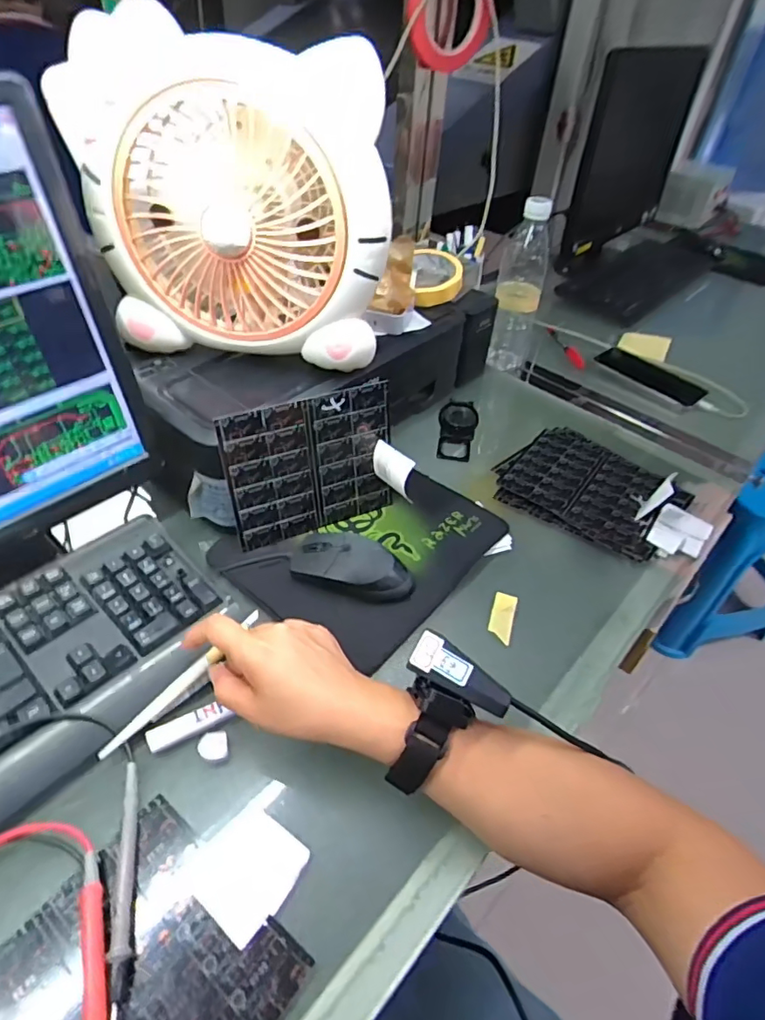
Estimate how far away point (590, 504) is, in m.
0.651
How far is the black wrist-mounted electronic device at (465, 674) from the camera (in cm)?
36.3
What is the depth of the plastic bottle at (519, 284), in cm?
79.9
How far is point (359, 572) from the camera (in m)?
0.501
